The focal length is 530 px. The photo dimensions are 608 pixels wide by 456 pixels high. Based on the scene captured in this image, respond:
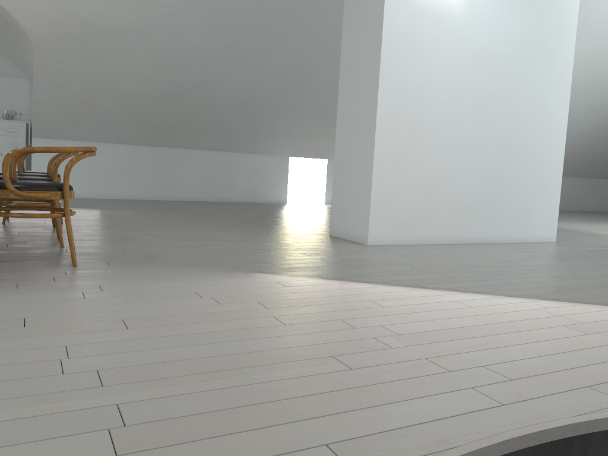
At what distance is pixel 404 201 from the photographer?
505 cm

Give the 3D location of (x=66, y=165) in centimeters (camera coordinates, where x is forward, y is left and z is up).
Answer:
(345, 156, 30)

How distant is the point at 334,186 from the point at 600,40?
6.71 m

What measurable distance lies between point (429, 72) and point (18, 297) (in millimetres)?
4020

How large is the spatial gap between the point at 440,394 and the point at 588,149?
13.1 meters

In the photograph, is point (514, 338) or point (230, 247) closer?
point (514, 338)

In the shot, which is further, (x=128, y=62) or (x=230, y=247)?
(x=128, y=62)

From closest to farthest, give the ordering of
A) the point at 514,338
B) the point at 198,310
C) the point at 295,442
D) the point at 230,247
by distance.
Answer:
the point at 295,442 < the point at 514,338 < the point at 198,310 < the point at 230,247

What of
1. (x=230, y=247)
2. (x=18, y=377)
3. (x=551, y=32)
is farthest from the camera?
(x=551, y=32)

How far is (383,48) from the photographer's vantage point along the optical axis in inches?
188

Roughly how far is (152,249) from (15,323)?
194cm

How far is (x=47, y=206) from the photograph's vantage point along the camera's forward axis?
347cm

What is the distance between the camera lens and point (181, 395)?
1.51 metres

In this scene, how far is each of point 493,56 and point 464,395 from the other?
4585 millimetres

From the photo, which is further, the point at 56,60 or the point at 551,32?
the point at 56,60

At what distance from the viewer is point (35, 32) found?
21.2 ft

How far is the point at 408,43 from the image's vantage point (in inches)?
193

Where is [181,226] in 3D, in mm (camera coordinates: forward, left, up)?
(5497, 1274, -149)

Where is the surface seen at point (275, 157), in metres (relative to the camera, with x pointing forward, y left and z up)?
(9.95, 0.53, 1.04)

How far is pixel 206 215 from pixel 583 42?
7.16m

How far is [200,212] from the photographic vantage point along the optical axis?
7244 millimetres

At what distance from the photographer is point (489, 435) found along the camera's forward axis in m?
1.38

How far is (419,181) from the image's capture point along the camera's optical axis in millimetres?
5116
